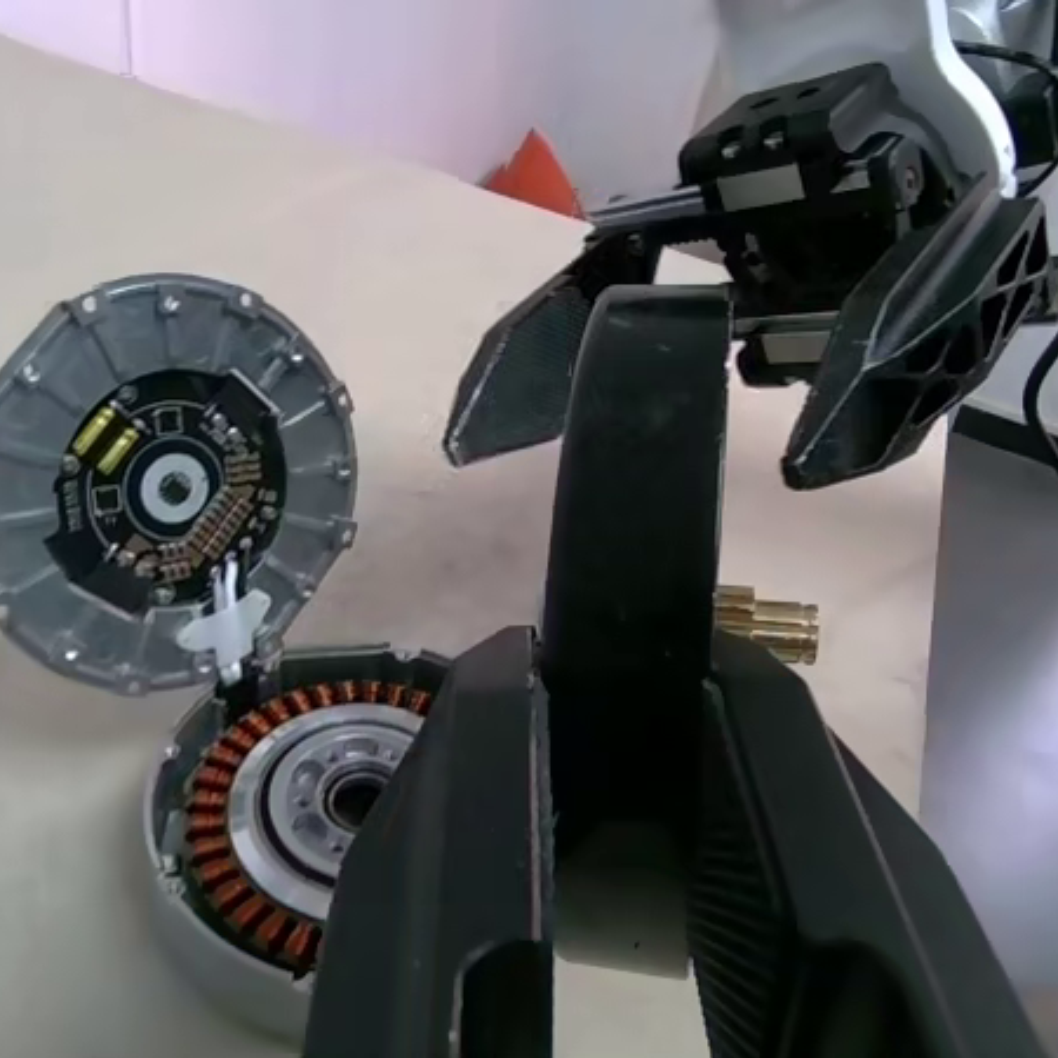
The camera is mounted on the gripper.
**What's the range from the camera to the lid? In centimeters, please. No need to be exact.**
20

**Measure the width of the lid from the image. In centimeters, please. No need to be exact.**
9

